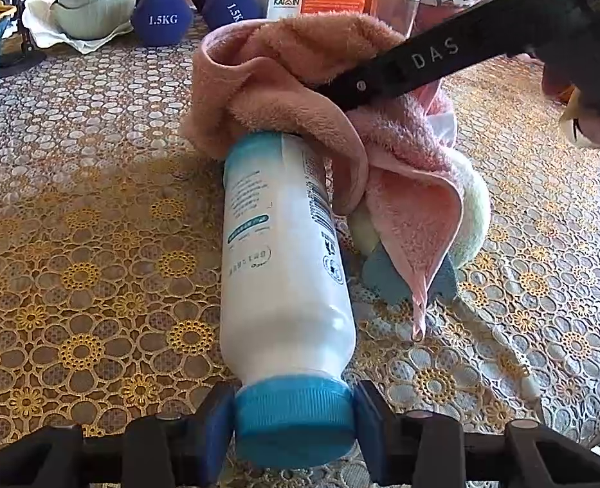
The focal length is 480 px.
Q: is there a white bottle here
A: Yes.
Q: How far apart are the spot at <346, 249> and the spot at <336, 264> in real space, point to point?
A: 8.7 centimetres.
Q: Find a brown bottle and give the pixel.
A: No brown bottle in this image.
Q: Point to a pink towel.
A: <298, 87>
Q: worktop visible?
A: Yes.
